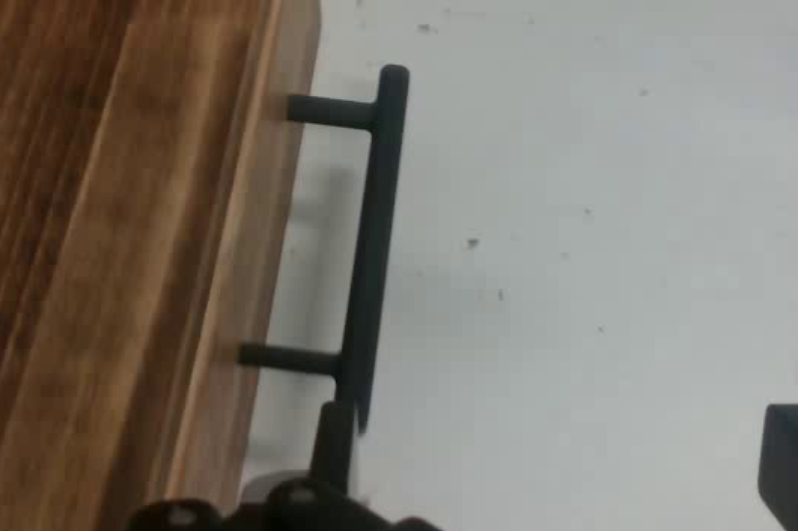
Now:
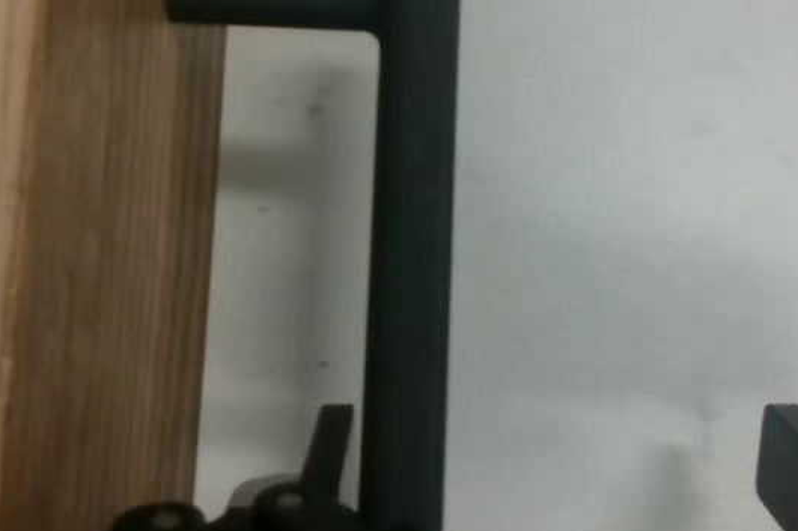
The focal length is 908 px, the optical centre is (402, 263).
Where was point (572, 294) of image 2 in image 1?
[728, 307]
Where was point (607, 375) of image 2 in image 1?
[749, 346]
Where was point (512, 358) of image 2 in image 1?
[699, 335]
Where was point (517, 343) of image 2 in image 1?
[701, 328]
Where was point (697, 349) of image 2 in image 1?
[794, 338]
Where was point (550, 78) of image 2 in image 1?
[710, 207]
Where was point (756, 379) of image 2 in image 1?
out of view
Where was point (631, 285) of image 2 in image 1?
[758, 305]
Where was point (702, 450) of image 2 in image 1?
out of view
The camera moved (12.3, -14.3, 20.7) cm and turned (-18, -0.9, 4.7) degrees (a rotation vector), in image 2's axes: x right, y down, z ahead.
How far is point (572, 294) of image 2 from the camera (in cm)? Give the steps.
In image 1: (728, 307)
Lens distortion: small
Corrected for the turn = (728, 307) rotated by (18, 0.9, -4.7) degrees = (748, -14)
Disparity in y = -14 − 294 = -308 px
Pixels from centre = -14 − 263 = -277 px
Depth = (focal length × move down − pixels from centre × move ahead) / disparity = (908 × (-14.3) − (-277) × 20.7) / (-308) = (-12984.4 − (-5733.9)) / (-308) = -7250.5 / (-308) = 23.5 cm
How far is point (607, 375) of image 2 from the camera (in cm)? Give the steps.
In image 1: (749, 346)
Lens distortion: small
Corrected for the turn = (749, 346) rotated by (18, 0.9, -4.7) degrees = (769, 26)
Disparity in y = 26 − 375 = -349 px
Pixels from centre = 26 − 263 = -237 px
Depth = (focal length × move down − pixels from centre × move ahead) / disparity = (908 × (-14.3) − (-237) × 20.7) / (-349) = (-12984.4 − (-4905.9)) / (-349) = -8078.5 / (-349) = 23.1 cm
